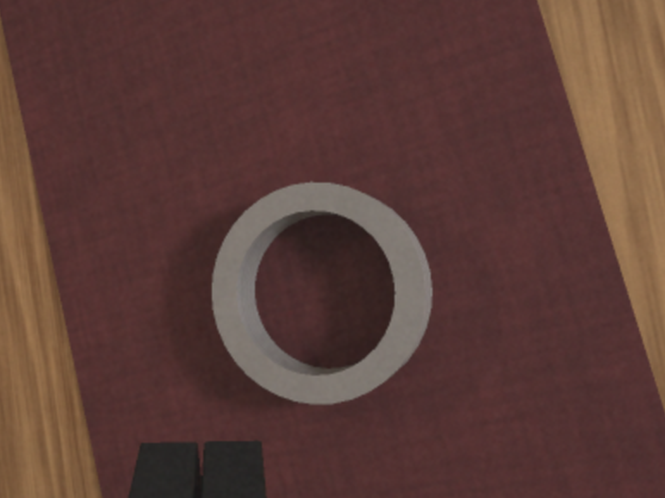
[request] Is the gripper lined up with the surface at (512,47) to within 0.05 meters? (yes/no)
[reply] No.
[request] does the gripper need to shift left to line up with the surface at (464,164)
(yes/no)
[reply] No.
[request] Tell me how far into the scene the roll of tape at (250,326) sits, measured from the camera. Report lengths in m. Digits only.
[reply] 0.336
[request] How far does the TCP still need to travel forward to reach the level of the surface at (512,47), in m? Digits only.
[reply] 0.232
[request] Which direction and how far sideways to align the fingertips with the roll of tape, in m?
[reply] right 0.007
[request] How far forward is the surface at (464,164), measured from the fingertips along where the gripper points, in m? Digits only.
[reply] 0.207
